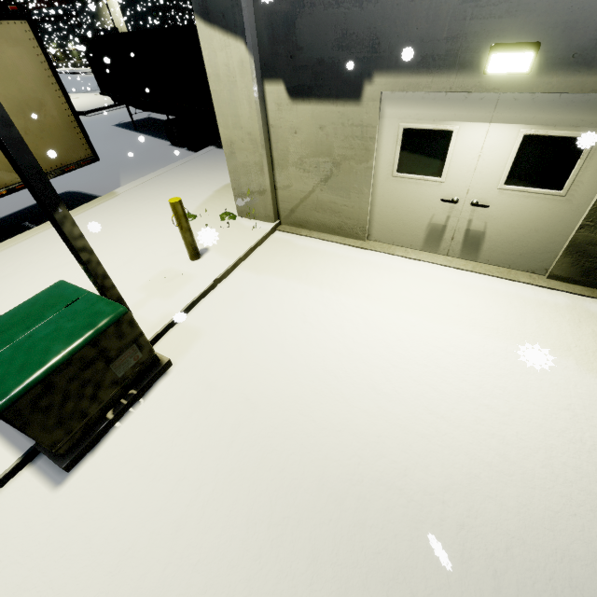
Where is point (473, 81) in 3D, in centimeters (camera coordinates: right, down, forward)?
(220, -273, 376)

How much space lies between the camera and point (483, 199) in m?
4.60

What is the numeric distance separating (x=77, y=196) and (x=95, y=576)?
9.90 meters

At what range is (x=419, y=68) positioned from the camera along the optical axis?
392 centimetres

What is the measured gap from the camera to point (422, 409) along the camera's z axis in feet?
11.1

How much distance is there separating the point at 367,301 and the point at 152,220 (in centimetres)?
538

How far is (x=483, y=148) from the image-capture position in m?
4.20

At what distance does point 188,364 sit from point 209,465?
1.41m

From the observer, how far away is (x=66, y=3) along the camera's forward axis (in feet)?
146

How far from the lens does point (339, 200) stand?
565 centimetres

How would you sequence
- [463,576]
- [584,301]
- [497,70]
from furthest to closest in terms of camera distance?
[584,301]
[497,70]
[463,576]

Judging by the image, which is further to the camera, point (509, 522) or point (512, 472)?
point (512, 472)

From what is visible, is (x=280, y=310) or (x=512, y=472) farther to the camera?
(x=280, y=310)

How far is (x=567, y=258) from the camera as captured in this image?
14.8ft

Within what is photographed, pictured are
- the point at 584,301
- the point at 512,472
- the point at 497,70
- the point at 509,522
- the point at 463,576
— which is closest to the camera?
the point at 463,576

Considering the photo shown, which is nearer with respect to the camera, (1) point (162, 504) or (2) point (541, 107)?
(1) point (162, 504)

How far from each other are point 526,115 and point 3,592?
7.28 meters

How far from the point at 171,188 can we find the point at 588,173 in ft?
28.6

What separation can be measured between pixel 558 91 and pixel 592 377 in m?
3.38

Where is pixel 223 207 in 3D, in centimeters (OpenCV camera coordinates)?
(-183, -221, 726)

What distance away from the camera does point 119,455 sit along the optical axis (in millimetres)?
3225

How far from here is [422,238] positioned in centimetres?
545

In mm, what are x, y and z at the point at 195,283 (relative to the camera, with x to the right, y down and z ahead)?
(-1768, -264, 5121)
